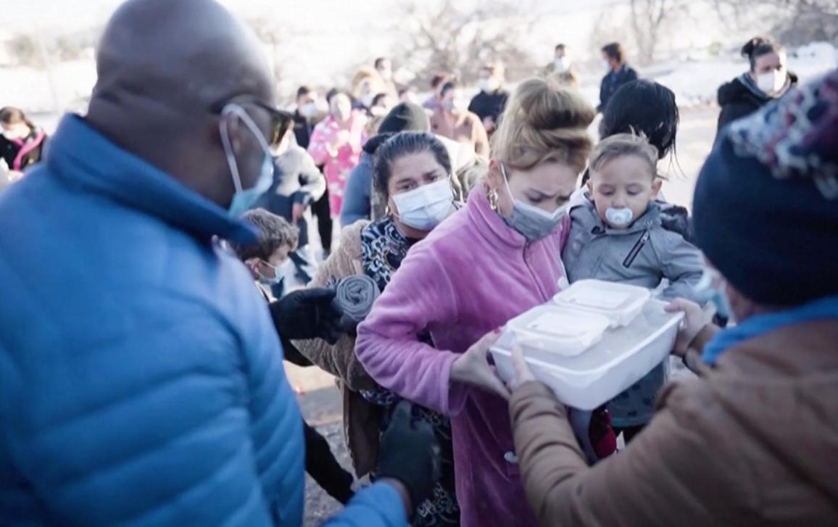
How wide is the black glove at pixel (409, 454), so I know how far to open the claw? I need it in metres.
I'd put it at 0.10 m.
